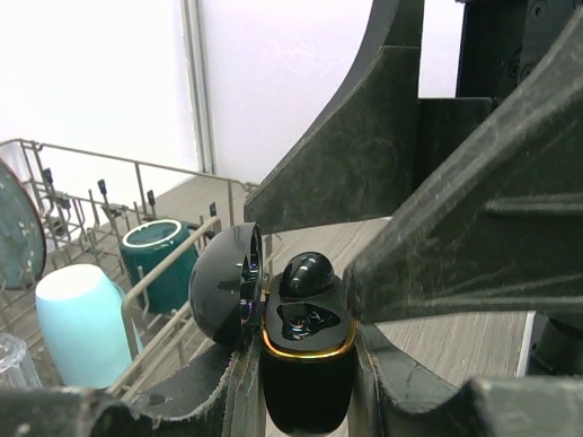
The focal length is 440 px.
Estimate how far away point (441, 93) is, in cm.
71.1
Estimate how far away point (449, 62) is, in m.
0.68
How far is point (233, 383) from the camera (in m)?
0.09
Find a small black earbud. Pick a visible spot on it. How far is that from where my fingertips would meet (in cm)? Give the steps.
Where the fingertips would meet: pixel (307, 318), depth ≈ 14.9 cm
Small black earbud: pixel (307, 278), depth ≈ 12.2 cm
Ahead = object depth - fingertip depth = 12.2 - 14.9 = -2.7 cm
Right of the fingertips ≈ 0.1 cm
Down from the fingertips ≈ -1.4 cm
Distance = √(ahead² + right² + down²) = √((-2.7)² + 0.1² + (-1.4)²) = 3.0 cm
